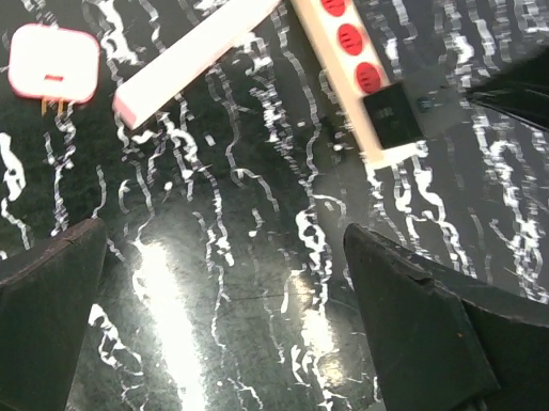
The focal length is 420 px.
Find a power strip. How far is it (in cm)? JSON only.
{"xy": [334, 29], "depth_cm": 43.2}
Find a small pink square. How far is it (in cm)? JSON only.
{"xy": [52, 61], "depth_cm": 33.3}
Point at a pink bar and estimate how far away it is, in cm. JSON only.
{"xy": [171, 72], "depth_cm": 34.2}
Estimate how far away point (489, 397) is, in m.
0.069
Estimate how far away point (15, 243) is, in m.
0.316
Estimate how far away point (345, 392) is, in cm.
39.9
